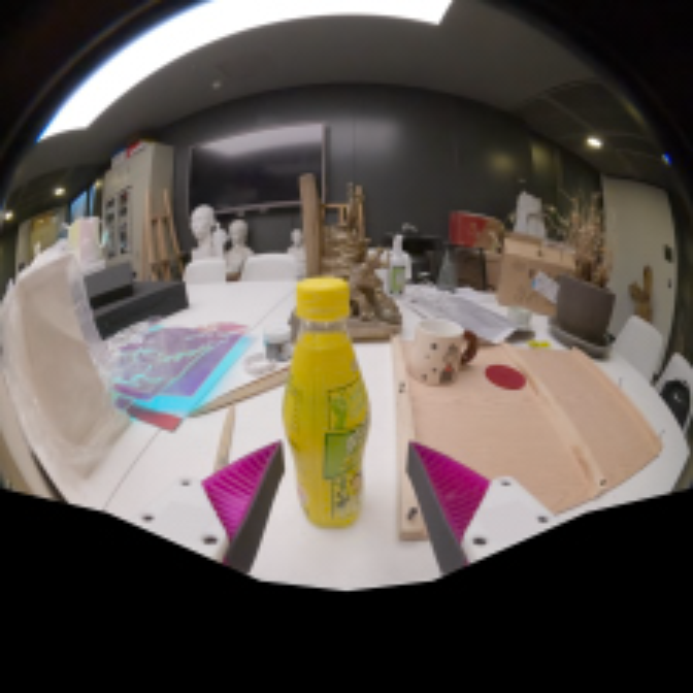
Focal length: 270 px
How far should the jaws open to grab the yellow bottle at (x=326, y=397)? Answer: 5 cm
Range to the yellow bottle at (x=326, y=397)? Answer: 16 cm
